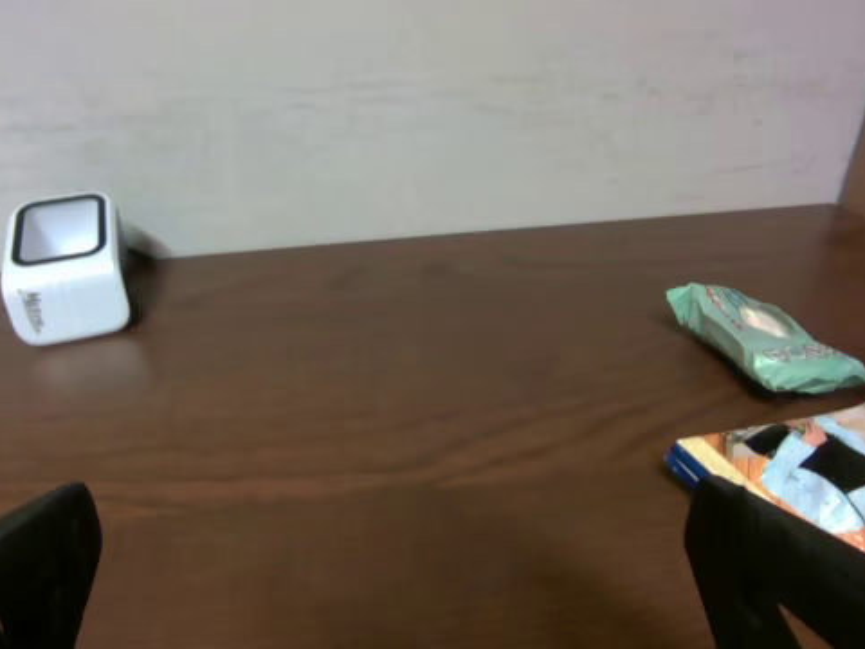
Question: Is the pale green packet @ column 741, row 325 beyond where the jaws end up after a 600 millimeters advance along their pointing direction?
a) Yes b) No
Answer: b

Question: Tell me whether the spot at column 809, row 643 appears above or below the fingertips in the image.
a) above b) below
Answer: b

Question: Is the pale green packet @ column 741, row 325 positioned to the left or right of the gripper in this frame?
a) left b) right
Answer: b

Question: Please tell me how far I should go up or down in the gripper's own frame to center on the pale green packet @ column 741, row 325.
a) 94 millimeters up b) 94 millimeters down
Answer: b

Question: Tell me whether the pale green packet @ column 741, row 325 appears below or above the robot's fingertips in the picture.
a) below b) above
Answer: b

